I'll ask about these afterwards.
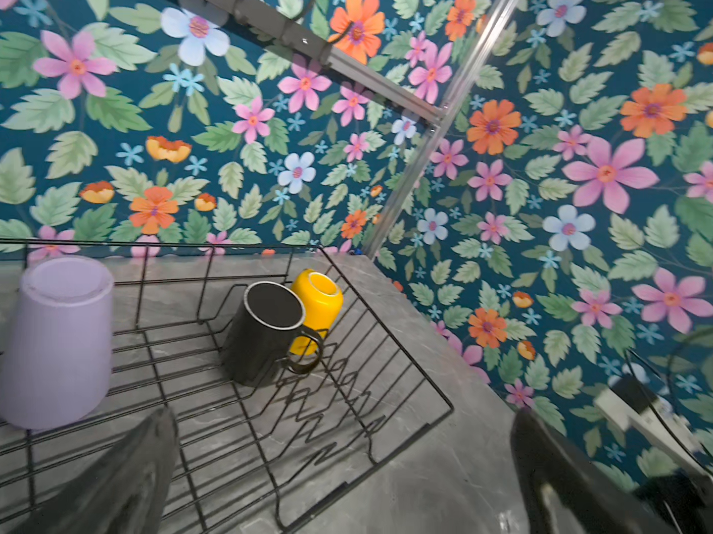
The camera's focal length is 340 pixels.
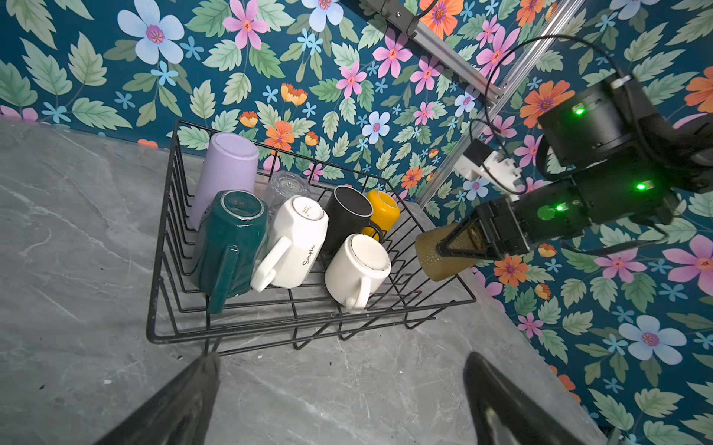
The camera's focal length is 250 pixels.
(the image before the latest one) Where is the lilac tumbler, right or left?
left

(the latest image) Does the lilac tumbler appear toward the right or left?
left

